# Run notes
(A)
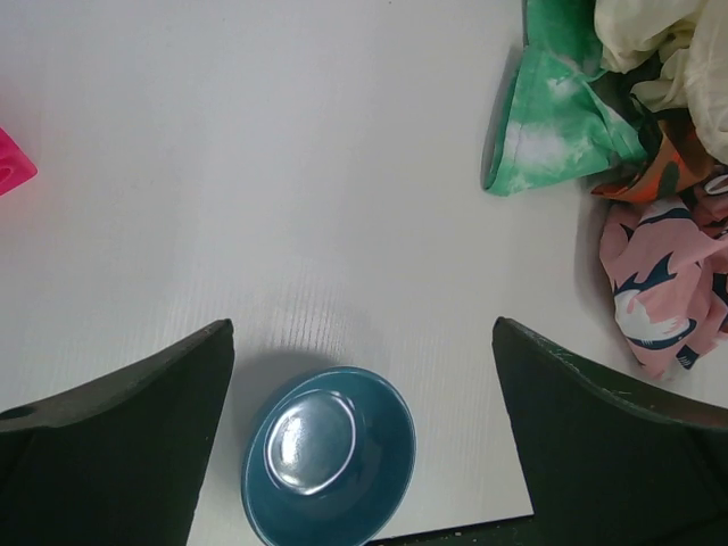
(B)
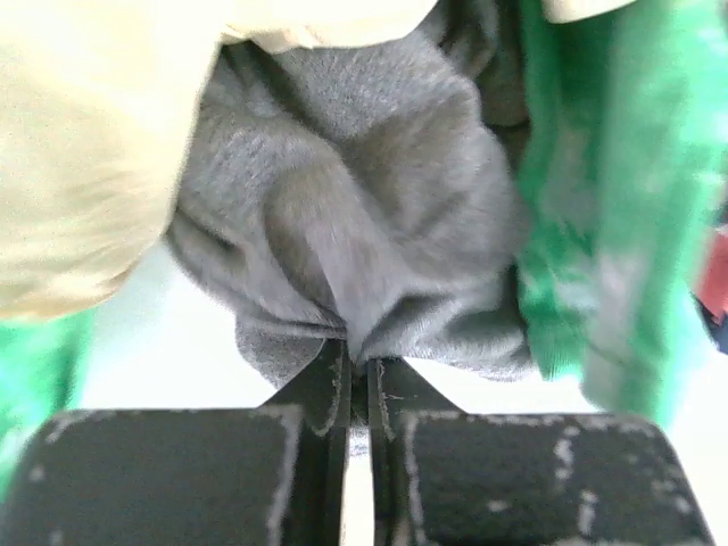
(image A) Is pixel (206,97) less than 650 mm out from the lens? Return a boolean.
True
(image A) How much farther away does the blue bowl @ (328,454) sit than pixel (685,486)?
About 251 mm.
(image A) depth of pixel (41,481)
About 62 mm.
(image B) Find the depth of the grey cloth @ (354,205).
About 113 mm.
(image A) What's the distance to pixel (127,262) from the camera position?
About 256 mm.
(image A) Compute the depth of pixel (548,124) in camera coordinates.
About 400 mm.
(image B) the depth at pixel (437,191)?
About 117 mm.
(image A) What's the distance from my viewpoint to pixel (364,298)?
About 332 mm.
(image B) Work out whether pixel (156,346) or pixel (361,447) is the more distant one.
Pixel (156,346).
